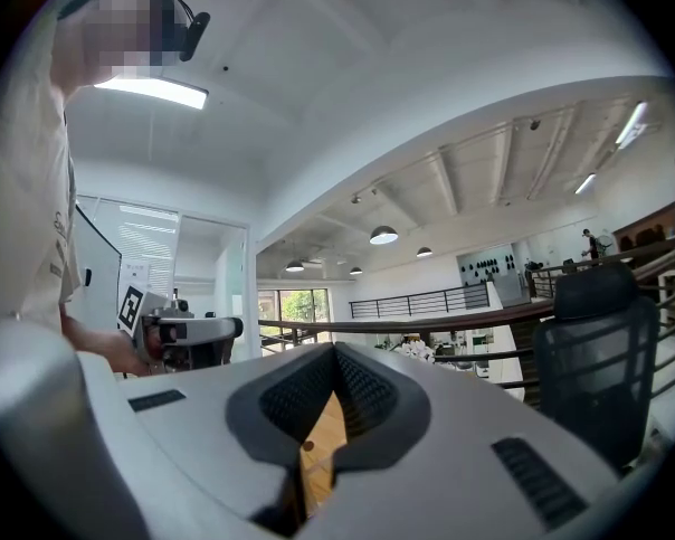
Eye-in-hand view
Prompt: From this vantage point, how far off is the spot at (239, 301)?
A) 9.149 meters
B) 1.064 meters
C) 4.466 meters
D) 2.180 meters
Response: D)

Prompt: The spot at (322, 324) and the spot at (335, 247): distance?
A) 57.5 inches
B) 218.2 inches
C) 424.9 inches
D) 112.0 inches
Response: B)

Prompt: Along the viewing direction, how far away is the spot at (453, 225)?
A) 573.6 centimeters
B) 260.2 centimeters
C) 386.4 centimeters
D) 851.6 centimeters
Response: A)

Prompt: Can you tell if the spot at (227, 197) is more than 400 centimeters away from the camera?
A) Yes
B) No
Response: B)

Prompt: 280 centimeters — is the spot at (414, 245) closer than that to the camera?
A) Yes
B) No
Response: B)

